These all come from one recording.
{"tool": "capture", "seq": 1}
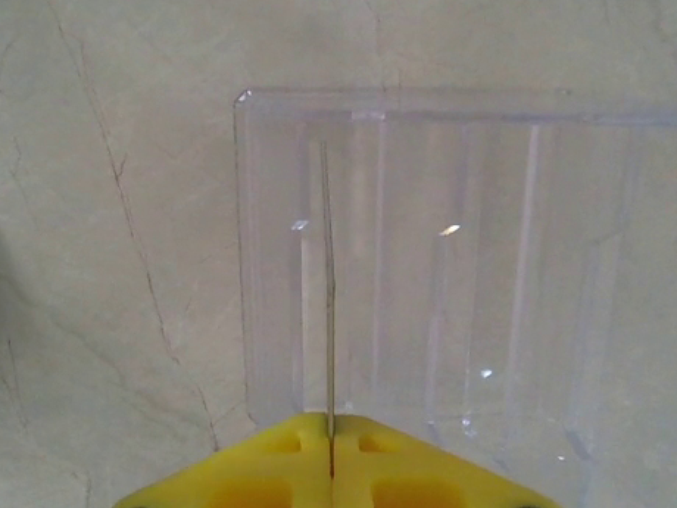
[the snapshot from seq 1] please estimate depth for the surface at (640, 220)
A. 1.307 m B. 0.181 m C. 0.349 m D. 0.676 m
B. 0.181 m
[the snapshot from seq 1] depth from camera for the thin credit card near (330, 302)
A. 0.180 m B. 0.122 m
A. 0.180 m
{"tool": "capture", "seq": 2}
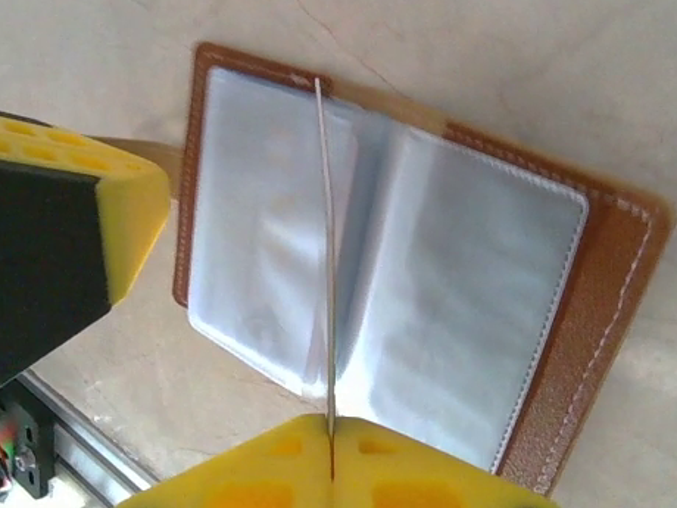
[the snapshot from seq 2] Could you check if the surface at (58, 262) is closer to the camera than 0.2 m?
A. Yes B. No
A. Yes
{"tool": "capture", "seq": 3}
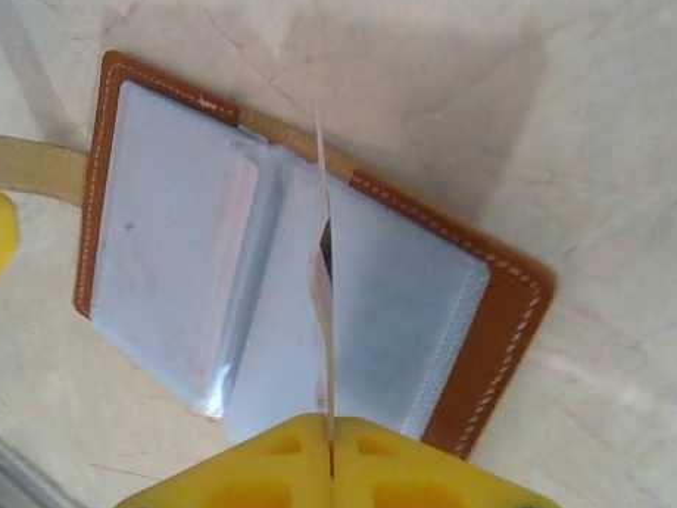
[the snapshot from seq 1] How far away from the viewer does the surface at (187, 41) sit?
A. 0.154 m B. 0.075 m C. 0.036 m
A. 0.154 m
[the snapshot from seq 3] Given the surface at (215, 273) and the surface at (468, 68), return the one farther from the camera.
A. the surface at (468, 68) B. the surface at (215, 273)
B. the surface at (215, 273)
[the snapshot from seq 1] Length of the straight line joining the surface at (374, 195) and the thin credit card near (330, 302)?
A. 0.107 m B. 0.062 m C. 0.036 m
C. 0.036 m
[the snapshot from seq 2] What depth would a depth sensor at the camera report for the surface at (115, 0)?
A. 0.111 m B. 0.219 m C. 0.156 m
B. 0.219 m
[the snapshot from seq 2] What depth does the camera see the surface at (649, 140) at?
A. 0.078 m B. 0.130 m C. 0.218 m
B. 0.130 m
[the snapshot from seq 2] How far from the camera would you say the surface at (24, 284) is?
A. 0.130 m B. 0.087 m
A. 0.130 m
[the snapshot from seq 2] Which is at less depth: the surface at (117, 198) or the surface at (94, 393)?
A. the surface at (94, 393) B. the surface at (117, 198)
B. the surface at (117, 198)
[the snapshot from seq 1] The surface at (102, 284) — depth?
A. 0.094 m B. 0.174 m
B. 0.174 m
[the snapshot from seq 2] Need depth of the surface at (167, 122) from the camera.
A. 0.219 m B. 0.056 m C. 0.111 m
A. 0.219 m
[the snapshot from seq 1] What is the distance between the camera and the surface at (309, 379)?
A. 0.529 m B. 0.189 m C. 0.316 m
B. 0.189 m
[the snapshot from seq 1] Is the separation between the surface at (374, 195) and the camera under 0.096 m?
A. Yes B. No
B. No
